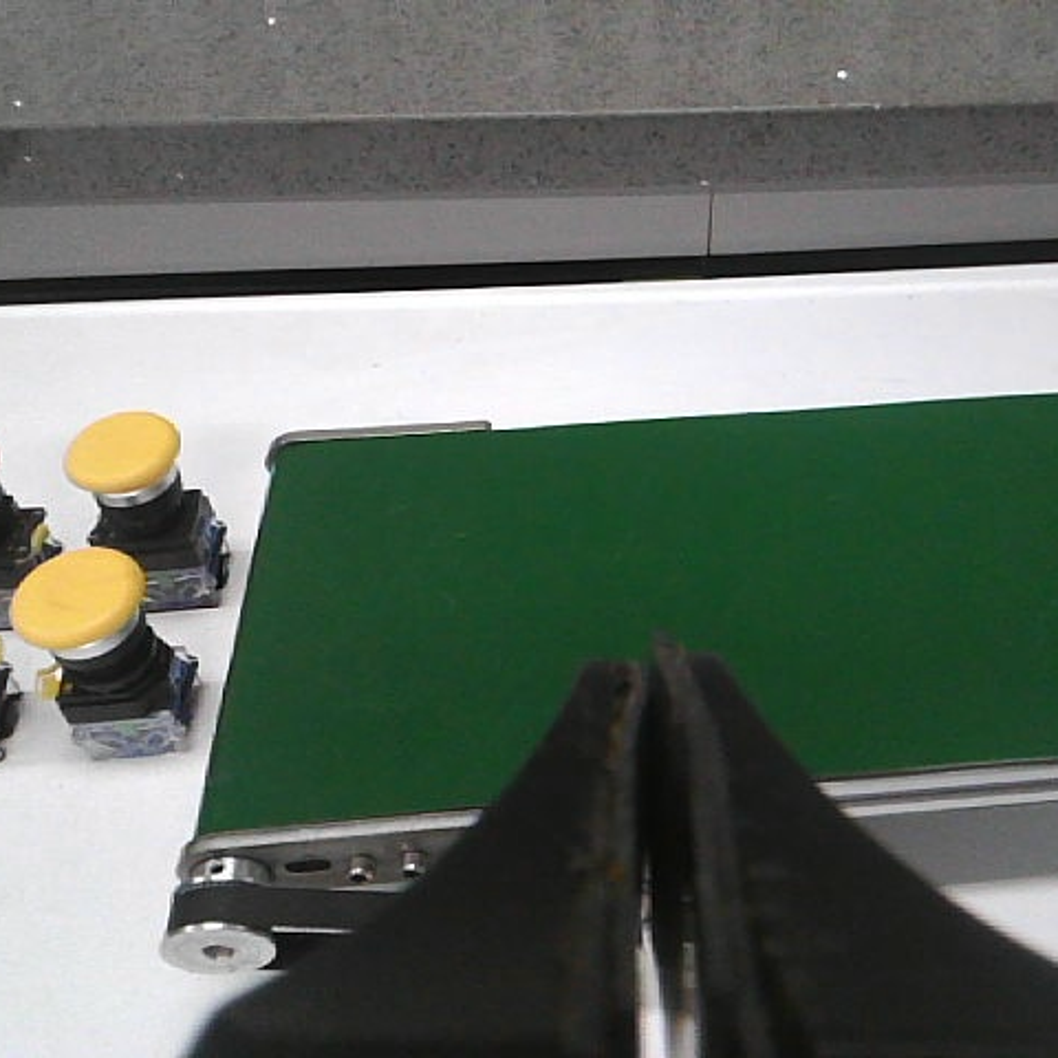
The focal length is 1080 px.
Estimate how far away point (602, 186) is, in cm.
53.9
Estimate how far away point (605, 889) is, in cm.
7.3
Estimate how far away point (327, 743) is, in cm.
30.2
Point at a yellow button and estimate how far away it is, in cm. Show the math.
Location: (124, 452)
Opposite edges: (67, 452), (177, 452)
Apparent size = 177 - 67 = 110 px
Physical size ≈ 3.6 cm
Distance = focal length × physical size / apparent size = 1080 × 3.6 / 110 = 35.3 cm
